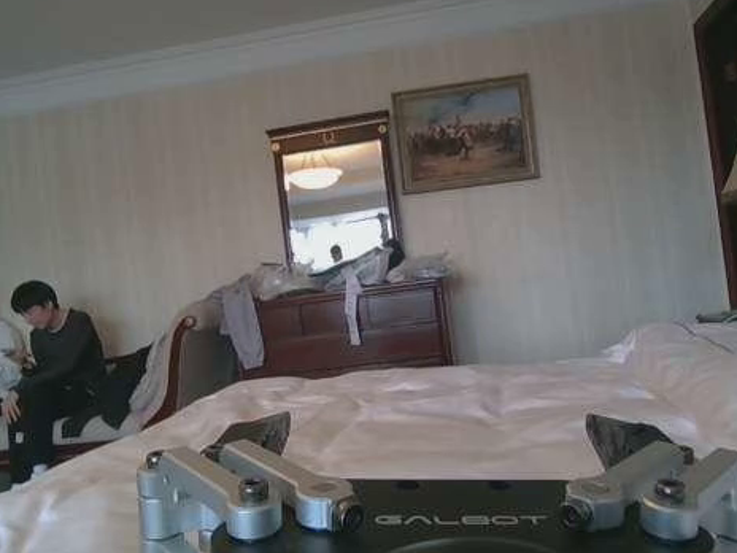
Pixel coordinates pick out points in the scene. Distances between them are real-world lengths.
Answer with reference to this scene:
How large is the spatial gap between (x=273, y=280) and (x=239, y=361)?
47.3 cm

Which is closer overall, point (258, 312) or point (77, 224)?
point (258, 312)

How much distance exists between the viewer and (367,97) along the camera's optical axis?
379.4cm

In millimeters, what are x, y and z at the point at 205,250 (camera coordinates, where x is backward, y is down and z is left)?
(-3978, -164, 1015)

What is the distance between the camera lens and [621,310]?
3515 millimetres

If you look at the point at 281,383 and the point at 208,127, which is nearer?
the point at 281,383

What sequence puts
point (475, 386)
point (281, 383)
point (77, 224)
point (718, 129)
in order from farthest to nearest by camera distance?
1. point (77, 224)
2. point (718, 129)
3. point (281, 383)
4. point (475, 386)

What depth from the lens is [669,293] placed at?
11.365 ft

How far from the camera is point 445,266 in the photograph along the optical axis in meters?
3.252

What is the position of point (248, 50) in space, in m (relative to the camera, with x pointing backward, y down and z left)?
(-3.928, -1.412, 0.741)

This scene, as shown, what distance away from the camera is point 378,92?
3781 mm

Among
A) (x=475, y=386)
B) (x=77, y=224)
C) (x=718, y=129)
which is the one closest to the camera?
(x=475, y=386)

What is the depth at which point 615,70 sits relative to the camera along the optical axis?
352.6 cm

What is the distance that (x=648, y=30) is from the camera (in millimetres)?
3490

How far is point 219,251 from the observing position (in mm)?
3961

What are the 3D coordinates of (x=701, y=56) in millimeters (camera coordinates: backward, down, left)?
(-3348, -1234, -1862)

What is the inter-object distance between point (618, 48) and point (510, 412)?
312.4cm

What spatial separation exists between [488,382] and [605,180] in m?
2.515

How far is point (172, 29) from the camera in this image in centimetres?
370.0

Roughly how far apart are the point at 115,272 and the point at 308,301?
151.8 cm

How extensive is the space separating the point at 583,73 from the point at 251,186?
83.00 inches

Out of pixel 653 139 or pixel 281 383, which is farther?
pixel 653 139

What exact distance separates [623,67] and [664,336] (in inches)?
106.10
